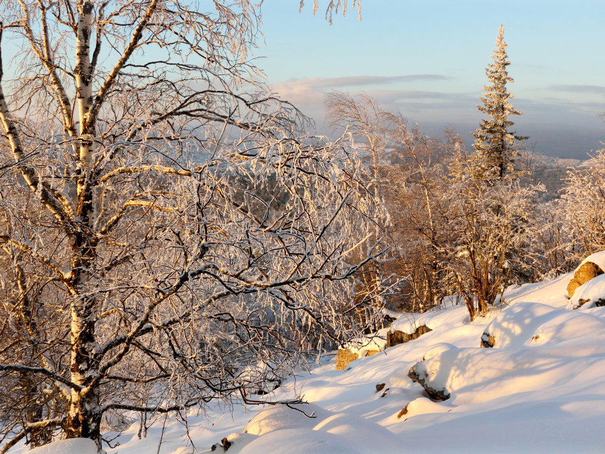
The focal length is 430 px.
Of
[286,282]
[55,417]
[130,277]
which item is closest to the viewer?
[286,282]

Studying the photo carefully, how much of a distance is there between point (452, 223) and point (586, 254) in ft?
19.2

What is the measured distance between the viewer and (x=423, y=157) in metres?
19.3

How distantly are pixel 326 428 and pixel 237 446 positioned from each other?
86cm

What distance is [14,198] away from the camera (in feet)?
12.3

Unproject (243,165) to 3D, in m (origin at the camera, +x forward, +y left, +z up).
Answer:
(3.89, 0.53, 0.55)

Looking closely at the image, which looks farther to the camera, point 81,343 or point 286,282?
point 81,343

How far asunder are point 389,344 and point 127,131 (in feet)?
36.6

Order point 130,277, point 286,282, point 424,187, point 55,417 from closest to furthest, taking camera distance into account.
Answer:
point 286,282 < point 130,277 < point 55,417 < point 424,187

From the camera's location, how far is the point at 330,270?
3494mm

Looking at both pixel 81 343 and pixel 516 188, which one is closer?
pixel 81 343

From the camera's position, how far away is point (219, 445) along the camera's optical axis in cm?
434

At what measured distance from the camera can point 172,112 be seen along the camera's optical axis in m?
4.57

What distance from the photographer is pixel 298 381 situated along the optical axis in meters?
13.0

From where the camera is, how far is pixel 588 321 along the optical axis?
6275mm

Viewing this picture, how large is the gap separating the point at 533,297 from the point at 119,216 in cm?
959

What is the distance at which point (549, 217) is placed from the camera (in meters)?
20.0

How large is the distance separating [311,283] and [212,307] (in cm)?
89

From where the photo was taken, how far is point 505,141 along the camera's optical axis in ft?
69.4

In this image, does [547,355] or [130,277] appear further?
[547,355]

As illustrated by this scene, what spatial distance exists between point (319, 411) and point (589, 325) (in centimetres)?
425

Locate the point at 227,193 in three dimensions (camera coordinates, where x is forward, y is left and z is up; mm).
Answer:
(3619, 624, 277)

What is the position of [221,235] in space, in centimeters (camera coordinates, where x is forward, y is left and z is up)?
(390, 73, -7)
